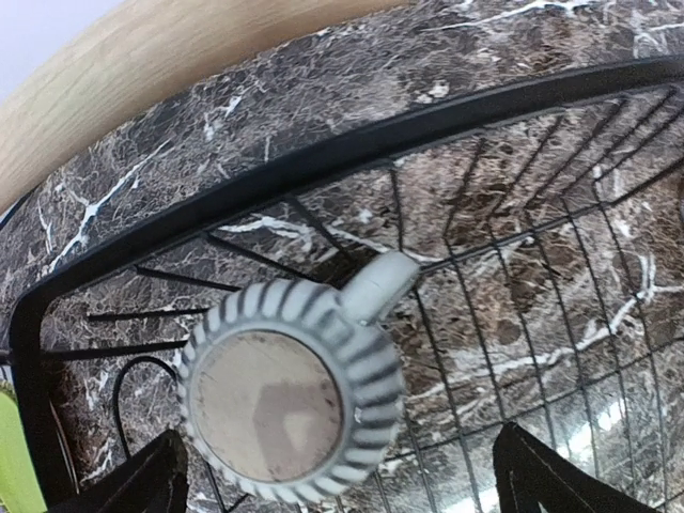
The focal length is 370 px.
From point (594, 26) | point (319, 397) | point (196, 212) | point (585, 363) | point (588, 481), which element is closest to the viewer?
point (588, 481)

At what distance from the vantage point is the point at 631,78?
0.069 m

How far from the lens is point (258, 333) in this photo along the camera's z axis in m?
0.129

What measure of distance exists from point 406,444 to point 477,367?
0.065m

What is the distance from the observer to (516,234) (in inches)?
8.36

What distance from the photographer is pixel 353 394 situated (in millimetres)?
119

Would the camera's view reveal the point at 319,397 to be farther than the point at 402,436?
No

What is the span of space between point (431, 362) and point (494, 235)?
88 mm

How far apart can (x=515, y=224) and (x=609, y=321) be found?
9.3 cm

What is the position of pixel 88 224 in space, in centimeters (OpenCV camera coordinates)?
(-22.1, -3.0, 28.0)

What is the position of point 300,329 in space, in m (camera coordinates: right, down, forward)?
(-0.011, 0.025, 0.127)

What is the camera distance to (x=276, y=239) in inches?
9.52

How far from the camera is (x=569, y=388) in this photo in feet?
0.625

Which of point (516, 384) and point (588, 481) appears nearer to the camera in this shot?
point (588, 481)

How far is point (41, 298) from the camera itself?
0.309 feet

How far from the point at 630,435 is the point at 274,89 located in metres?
0.367

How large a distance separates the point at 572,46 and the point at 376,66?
0.555 feet

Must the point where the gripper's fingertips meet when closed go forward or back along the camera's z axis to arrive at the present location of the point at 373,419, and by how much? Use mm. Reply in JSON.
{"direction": "forward", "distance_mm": 26}

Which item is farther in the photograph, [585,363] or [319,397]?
[585,363]

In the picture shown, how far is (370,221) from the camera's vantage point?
23.2 cm

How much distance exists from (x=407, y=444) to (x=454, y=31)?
0.991 feet

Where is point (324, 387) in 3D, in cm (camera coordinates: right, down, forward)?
(-0.3, 4.4, 12.0)

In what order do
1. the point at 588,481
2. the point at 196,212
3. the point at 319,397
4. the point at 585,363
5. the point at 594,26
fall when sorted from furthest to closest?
the point at 594,26, the point at 585,363, the point at 319,397, the point at 196,212, the point at 588,481

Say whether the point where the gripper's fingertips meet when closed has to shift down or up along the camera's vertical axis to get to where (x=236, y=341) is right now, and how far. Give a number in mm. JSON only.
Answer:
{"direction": "up", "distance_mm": 23}

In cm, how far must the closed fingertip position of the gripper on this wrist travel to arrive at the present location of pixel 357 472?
3.4

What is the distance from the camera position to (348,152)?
0.079 meters

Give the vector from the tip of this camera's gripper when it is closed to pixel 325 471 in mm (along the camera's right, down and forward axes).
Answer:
(-5, 22, 23)
